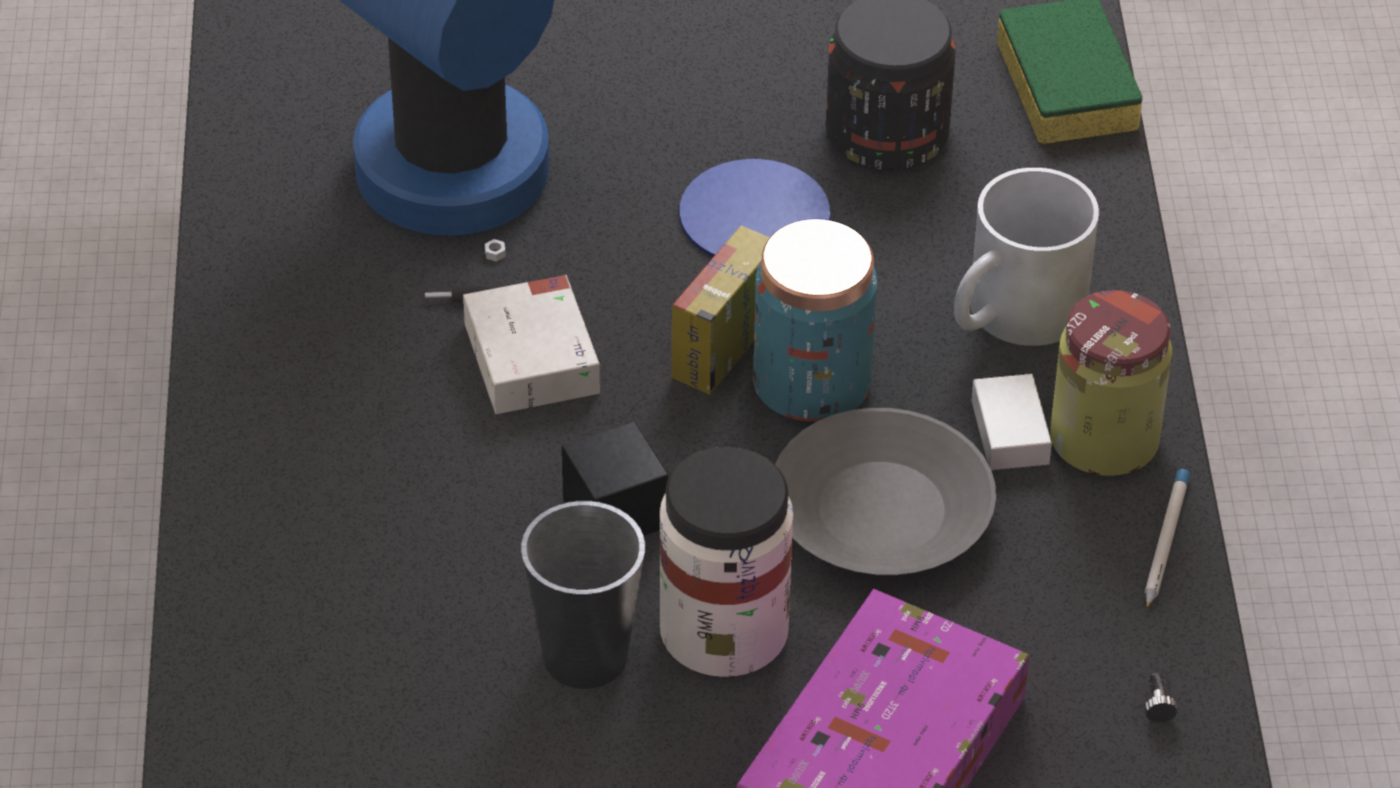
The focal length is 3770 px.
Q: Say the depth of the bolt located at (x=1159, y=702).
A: It's 2.24 metres away.
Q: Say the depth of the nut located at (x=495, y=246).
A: It's 2.52 metres away.
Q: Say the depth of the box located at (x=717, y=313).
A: It's 2.39 metres away.
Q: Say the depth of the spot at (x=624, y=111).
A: It's 2.62 metres away.
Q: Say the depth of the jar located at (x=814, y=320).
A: It's 2.35 metres away.
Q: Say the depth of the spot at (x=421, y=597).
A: It's 2.31 metres away.
